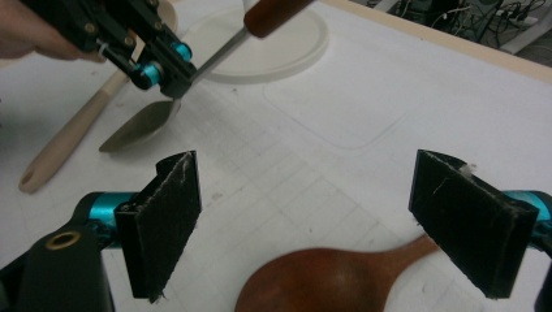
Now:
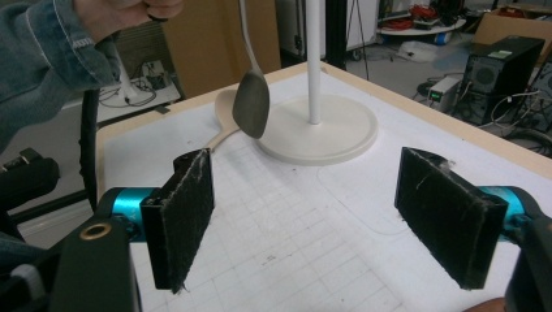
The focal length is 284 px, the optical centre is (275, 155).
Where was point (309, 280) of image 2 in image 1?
[267, 214]
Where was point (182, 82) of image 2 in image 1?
hidden
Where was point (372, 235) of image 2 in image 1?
[337, 152]
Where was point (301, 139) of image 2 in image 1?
[239, 54]
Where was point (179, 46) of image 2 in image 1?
out of view
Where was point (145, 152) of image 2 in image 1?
[31, 92]
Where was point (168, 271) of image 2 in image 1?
on the gripper
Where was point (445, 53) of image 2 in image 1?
out of view
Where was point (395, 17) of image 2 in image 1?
out of view
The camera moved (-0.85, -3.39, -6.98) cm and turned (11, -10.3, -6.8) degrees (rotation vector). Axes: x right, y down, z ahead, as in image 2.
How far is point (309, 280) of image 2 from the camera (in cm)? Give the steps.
In image 1: (267, 214)
Lens distortion: small
Corrected for the turn = (267, 214) rotated by (-11, 10.3, 6.8) degrees = (309, 277)
Disparity in y = 277 - 280 = -3 px, too small to triangulate
Depth ~ 28.0 cm
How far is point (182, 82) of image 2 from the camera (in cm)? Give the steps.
In image 1: hidden, so can't triangulate
Depth ~ 188.8 cm
